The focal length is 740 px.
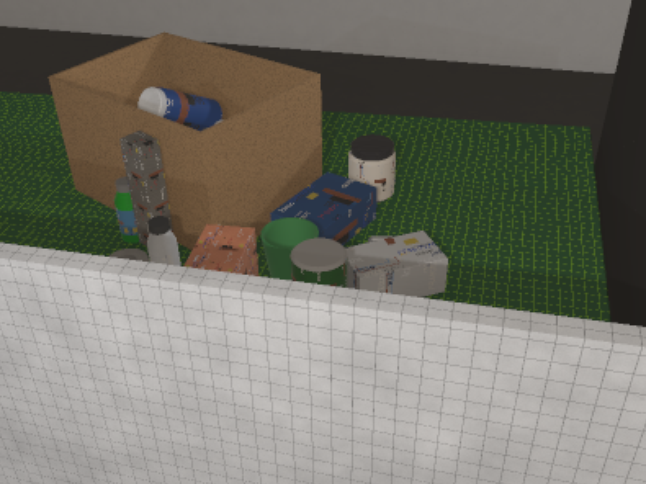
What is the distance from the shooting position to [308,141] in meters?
1.22

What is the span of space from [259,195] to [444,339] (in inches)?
27.14

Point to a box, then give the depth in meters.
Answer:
(144, 180), 1.088 meters

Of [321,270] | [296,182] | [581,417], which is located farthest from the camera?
[296,182]

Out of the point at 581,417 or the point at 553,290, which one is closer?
the point at 581,417

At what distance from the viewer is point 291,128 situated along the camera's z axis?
3.838 ft

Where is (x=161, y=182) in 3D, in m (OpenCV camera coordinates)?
(-0.247, -0.092, 1.113)

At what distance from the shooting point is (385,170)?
48.85 inches

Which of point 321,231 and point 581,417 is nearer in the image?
point 581,417

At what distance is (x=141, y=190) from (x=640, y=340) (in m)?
0.79

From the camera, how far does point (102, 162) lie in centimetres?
122.9

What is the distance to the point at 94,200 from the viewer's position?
130.5 centimetres

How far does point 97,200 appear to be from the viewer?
4.274 ft

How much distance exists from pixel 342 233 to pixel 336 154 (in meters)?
0.31

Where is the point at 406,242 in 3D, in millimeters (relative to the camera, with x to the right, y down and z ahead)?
(118, 1, 1071)

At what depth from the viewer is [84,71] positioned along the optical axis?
1262mm

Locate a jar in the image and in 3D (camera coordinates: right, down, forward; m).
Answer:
(373, 164), at (0.082, -0.127, 1.229)

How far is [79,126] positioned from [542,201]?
784 mm

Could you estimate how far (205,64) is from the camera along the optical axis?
133.8 centimetres
